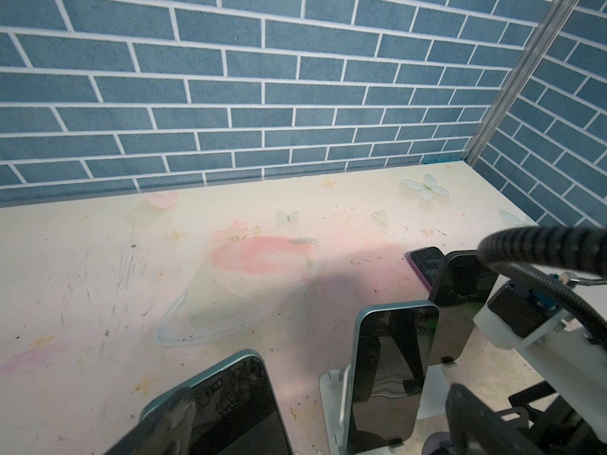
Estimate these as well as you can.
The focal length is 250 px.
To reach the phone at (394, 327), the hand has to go right.
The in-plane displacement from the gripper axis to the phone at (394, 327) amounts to 6 cm to the right and 5 cm down.
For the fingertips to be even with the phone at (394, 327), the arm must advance 9 cm.
